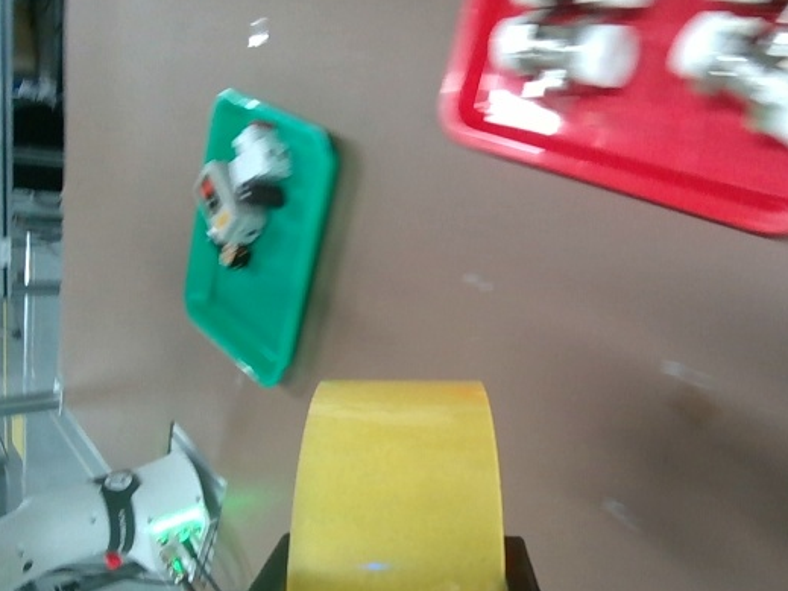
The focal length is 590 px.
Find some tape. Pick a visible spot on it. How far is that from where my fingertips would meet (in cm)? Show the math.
Where the fingertips would meet: pixel (407, 567), depth: about 16.4 cm
Tape: pixel (397, 570), depth: about 12.0 cm
Forward = object depth - fingertip depth = 12.0 - 16.4 = -4.4 cm
Right of the fingertips: about 0.1 cm
Down from the fingertips: about -1.5 cm
Distance = sqrt(forward^2 + right^2 + down^2) = sqrt((-4.4)^2 + 0.1^2 + (-1.5)^2) = 4.6 cm
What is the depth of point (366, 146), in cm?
64.7
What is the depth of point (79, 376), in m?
1.339
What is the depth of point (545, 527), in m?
0.544
